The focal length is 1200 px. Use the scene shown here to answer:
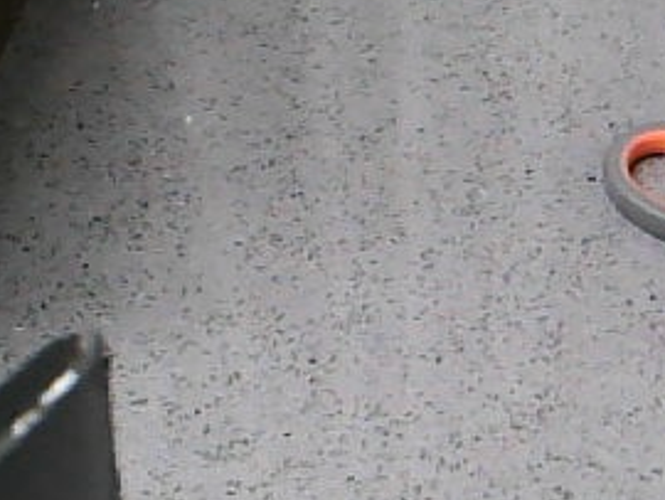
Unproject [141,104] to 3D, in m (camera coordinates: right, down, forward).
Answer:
(-0.064, -0.049, 0.412)

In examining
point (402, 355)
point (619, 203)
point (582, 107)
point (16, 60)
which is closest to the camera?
point (402, 355)

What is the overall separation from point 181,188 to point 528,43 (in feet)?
0.437

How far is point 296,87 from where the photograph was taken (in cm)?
41.3

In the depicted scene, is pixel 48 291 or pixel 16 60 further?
pixel 16 60

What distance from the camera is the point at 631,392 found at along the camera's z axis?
330 millimetres

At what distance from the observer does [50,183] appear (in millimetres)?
391

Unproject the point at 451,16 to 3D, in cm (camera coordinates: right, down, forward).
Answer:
(4.3, -8.5, 43.4)

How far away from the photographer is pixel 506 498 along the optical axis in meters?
0.314

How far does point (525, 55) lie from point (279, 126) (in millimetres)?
91

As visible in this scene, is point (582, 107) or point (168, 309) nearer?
point (168, 309)

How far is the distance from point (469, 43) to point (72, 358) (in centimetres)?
33.0

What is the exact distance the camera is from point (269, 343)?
1.143ft

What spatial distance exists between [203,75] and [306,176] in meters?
0.060

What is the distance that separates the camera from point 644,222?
36.2 cm

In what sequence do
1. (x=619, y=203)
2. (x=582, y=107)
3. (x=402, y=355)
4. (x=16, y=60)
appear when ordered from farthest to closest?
(x=16, y=60) → (x=582, y=107) → (x=619, y=203) → (x=402, y=355)

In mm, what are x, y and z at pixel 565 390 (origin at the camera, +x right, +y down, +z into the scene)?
(64, 38, 333)

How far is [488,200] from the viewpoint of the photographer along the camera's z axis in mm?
377

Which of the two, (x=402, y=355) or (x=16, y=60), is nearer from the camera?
(x=402, y=355)

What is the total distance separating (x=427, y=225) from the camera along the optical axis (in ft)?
1.220

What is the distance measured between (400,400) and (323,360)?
0.082 feet

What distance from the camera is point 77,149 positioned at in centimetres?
40.0
